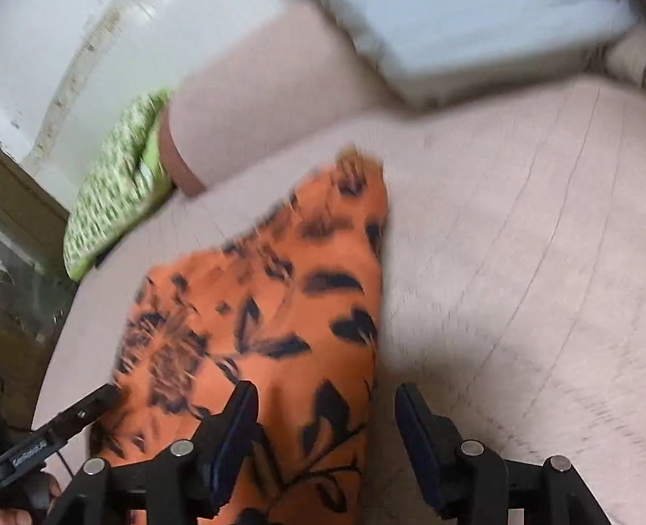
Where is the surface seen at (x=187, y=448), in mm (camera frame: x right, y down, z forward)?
(-38, 51, 70)

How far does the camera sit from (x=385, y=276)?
23.0 cm

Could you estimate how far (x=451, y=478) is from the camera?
2.53 inches

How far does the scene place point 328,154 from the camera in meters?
0.406

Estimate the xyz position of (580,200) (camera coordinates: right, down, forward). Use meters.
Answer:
(0.190, -0.051, 0.173)

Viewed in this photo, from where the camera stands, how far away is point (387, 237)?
25.3 cm

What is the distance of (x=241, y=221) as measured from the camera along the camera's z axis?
1.314 ft

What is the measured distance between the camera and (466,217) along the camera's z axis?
0.732 feet

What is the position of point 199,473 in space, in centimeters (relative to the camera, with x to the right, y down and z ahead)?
(-3.3, 5.5, 6.5)

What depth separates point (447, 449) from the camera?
7.3 cm

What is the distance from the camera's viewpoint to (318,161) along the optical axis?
40.3 centimetres

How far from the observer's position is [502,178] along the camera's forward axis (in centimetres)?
22.7
